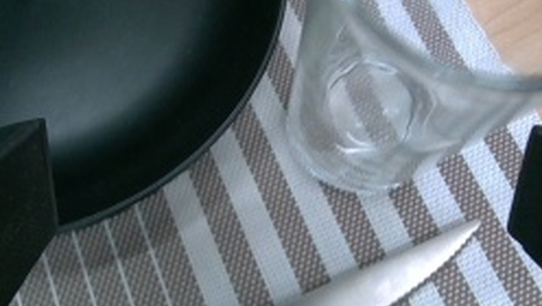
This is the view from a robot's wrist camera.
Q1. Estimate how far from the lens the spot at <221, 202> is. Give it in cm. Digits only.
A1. 18.2

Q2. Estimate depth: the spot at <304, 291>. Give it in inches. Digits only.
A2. 6.9

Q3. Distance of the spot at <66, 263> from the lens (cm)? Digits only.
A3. 17.3

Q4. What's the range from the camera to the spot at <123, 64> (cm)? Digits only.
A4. 18.9

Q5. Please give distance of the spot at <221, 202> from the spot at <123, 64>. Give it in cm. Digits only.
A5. 6.9

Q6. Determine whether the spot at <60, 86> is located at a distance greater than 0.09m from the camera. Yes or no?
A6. Yes.

